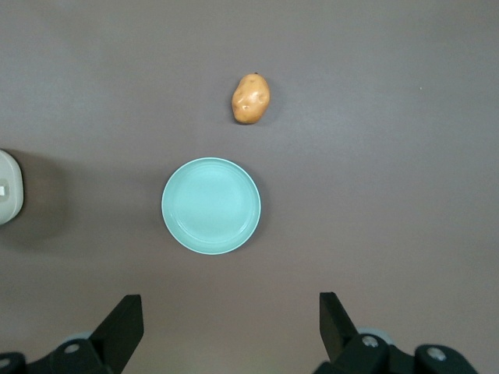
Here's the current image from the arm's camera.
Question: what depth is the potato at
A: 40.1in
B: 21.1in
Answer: B

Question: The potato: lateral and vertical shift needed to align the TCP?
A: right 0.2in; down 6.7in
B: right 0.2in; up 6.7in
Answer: B

